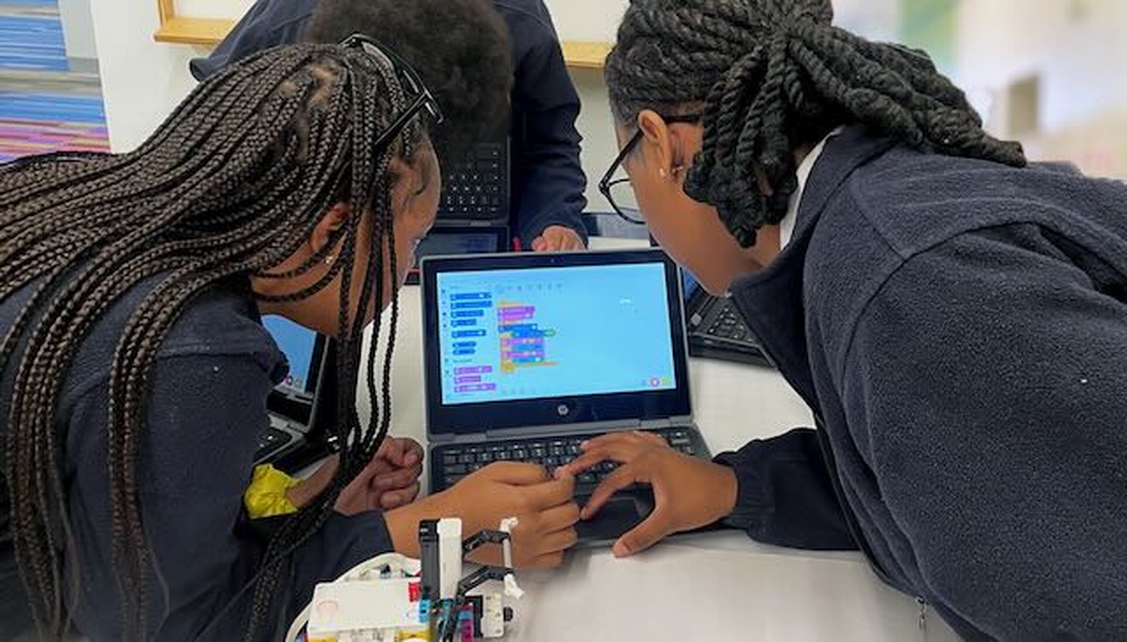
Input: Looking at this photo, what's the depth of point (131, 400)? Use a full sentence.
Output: In this image, the depth of point (131, 400) is roughly 1.2 m.
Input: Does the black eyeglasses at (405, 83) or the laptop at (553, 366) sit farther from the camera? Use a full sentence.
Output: When the black eyeglasses at (405, 83) and the laptop at (553, 366) are compared by camera distance, the farther is the laptop.
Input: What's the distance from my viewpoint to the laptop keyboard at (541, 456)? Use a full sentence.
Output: The distance from the camera to the laptop keyboard at (541, 456) comes out to 1.5 m.
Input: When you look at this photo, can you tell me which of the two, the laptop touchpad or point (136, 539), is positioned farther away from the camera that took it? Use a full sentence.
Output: Looking at the laptop touchpad and point (136, 539), the one further back is the laptop touchpad.
